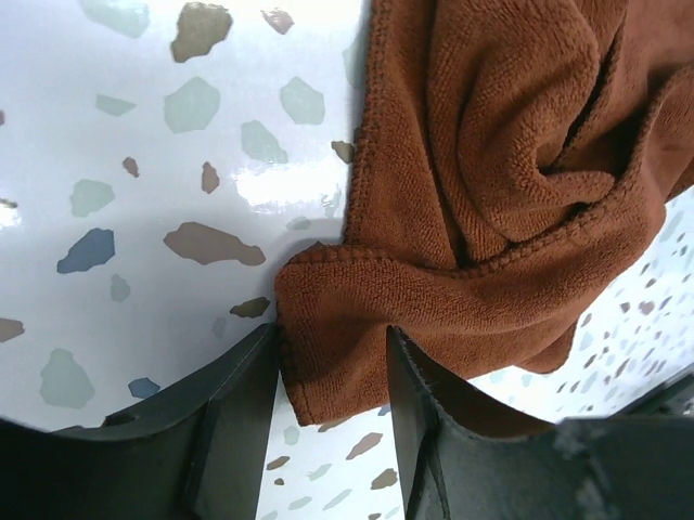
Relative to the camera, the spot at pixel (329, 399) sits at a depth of 0.156 m.
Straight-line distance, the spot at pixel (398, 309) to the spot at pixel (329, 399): 0.043 m.
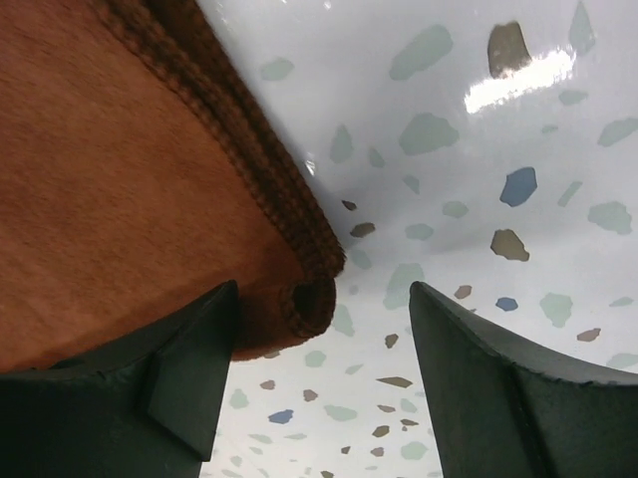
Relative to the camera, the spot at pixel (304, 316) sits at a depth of 0.139 m.
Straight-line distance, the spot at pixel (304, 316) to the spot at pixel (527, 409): 0.086 m.
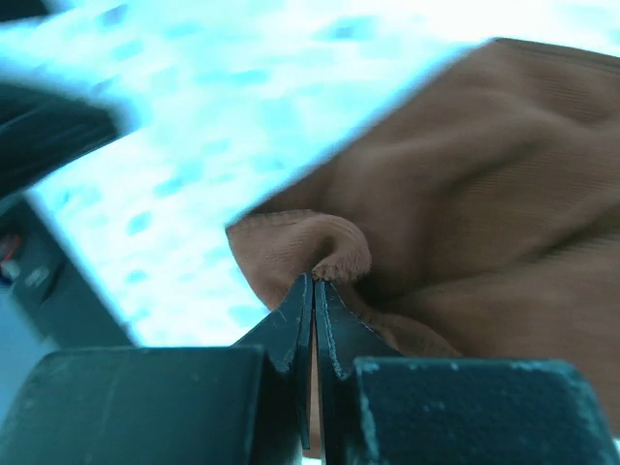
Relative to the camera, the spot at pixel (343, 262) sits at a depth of 0.153 m.
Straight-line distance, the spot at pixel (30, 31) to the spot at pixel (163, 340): 0.280 m.
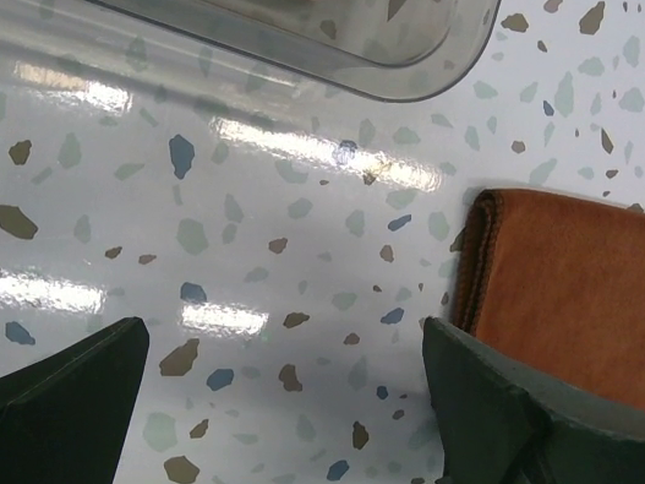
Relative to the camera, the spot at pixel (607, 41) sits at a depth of 0.313 m.
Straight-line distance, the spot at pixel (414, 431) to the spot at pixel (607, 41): 0.283 m.
